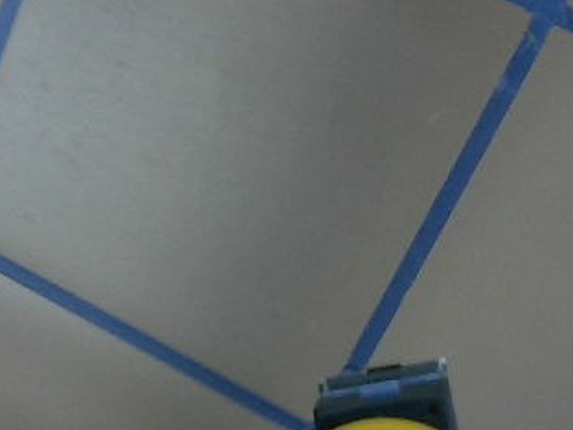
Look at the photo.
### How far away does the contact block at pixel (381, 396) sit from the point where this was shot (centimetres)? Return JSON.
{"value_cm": 19.0}

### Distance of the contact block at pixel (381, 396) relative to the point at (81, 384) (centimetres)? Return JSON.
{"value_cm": 31.7}

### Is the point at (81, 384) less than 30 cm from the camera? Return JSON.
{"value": false}

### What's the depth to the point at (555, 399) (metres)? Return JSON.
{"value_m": 0.413}

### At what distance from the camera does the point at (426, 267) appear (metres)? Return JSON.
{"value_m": 0.413}

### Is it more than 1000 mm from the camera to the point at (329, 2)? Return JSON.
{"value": false}

